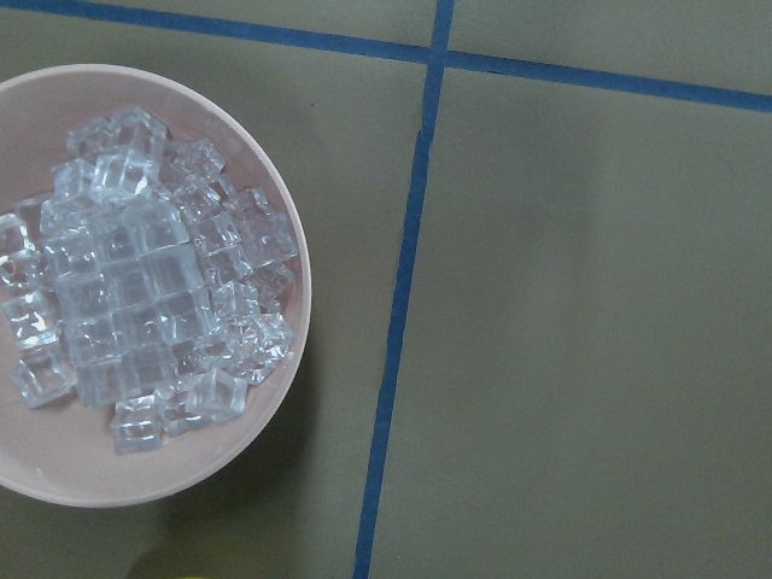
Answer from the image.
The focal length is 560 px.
the ice located at x=135, y=425_width	27 mm
lens-to-ice located at x=135, y=425 distance	303 mm
